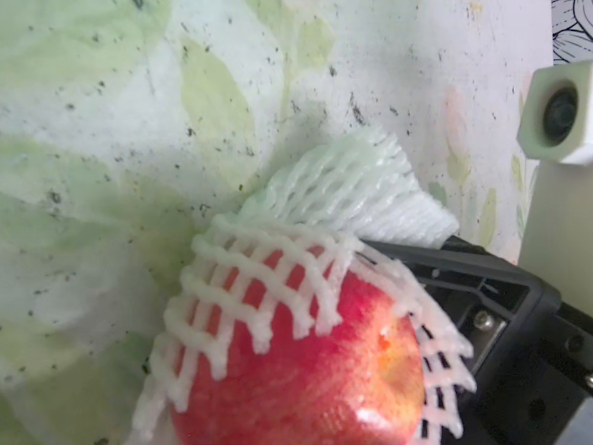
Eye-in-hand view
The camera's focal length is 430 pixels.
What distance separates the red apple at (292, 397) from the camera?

About 9.0 cm

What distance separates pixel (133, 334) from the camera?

About 11.4 cm

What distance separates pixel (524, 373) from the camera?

About 13.8 cm

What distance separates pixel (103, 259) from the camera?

About 10.9 cm

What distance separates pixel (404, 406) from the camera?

About 9.8 cm

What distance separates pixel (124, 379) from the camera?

About 11.2 cm

